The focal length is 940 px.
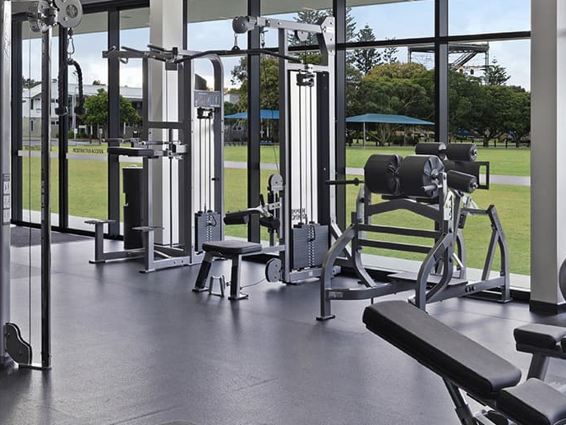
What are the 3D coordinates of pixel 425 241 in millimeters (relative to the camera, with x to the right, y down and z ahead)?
(1227, 249, 8200)

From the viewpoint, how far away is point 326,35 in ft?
23.8

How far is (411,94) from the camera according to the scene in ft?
26.0

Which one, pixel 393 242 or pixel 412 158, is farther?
pixel 393 242

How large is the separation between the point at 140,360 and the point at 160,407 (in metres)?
0.86

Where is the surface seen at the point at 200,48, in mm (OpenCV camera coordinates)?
(-840, -1648, 9363)

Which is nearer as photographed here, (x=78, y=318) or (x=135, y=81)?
(x=78, y=318)

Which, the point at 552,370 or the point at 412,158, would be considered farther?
the point at 412,158

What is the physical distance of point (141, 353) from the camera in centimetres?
508

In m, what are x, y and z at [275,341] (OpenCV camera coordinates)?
(-0.05, 0.75, 5.45)

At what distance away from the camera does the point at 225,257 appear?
7.08 metres

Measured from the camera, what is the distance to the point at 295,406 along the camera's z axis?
4.13 meters

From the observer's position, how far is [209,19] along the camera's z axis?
932 centimetres

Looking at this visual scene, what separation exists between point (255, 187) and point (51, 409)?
16.7 ft

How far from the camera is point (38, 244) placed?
9613mm

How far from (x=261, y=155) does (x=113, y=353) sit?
13.4ft

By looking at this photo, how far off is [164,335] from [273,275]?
80.2 inches

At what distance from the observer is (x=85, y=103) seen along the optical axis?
1079 centimetres

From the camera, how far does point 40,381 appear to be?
4469 mm

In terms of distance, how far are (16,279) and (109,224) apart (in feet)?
10.3

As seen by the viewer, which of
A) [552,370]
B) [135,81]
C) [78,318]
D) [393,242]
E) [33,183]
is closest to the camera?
[552,370]

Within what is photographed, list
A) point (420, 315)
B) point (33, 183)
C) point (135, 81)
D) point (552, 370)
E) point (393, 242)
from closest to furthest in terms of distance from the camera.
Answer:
point (420, 315), point (552, 370), point (393, 242), point (135, 81), point (33, 183)

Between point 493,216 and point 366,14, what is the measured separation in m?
2.34
